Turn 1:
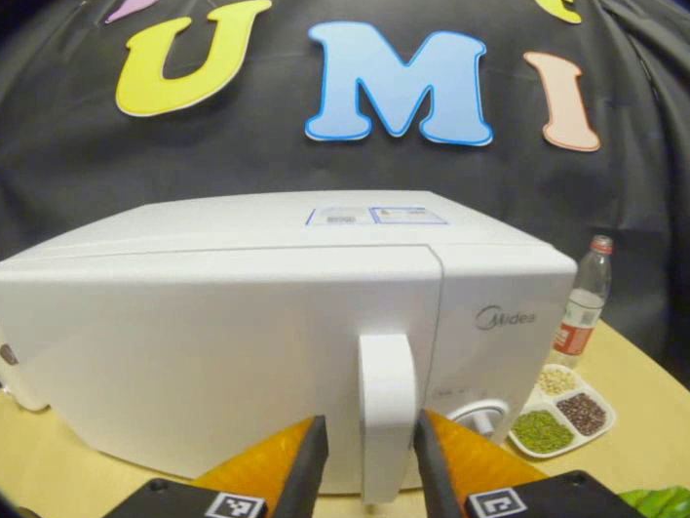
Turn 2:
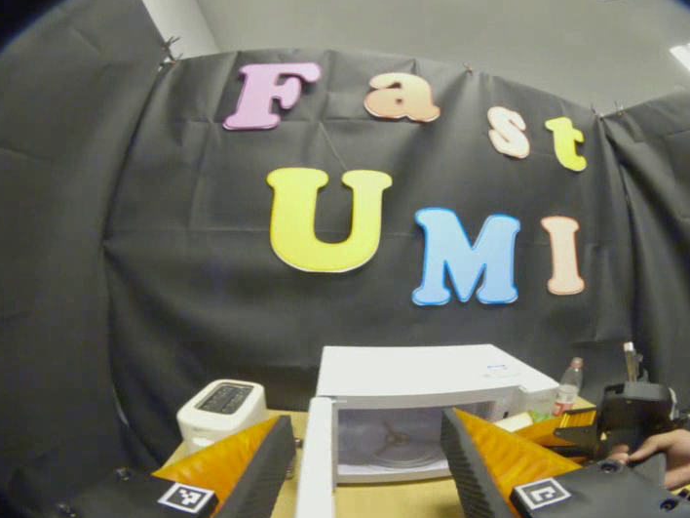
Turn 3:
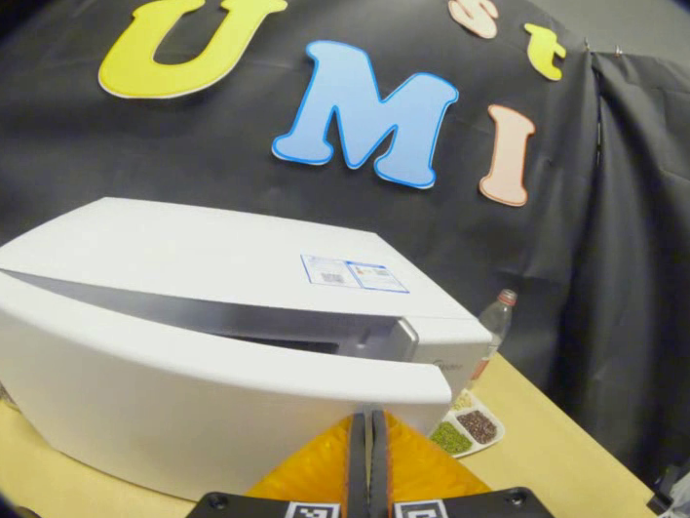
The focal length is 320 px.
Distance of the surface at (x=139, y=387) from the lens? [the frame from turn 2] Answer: 735 mm
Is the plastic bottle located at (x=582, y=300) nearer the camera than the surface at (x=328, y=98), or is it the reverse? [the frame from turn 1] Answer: the plastic bottle located at (x=582, y=300)
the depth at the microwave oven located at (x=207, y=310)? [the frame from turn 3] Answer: 180 mm
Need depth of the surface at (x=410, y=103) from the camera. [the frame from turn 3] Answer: 593 mm
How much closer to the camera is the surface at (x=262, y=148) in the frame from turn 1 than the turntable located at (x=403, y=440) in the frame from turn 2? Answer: 87 mm
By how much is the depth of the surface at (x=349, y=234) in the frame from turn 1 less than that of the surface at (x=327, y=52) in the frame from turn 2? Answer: 754 mm
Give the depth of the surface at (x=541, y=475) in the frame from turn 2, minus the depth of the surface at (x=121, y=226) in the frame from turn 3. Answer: -190 mm
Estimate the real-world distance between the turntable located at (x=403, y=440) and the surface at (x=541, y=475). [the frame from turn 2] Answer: 671 mm
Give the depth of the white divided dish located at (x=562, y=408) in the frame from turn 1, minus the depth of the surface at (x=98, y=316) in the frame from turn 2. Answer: -379 mm
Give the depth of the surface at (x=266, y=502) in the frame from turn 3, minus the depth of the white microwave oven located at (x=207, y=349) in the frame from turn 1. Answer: -73 mm
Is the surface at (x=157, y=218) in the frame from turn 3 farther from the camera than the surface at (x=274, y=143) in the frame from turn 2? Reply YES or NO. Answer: NO
